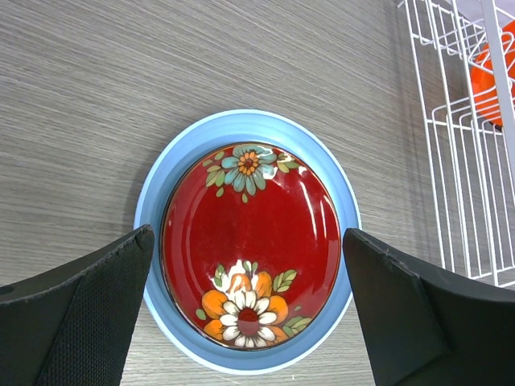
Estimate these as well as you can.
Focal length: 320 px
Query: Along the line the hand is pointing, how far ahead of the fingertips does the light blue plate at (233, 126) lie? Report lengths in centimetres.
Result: 12.0 centimetres
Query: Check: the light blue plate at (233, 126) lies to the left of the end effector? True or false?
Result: true
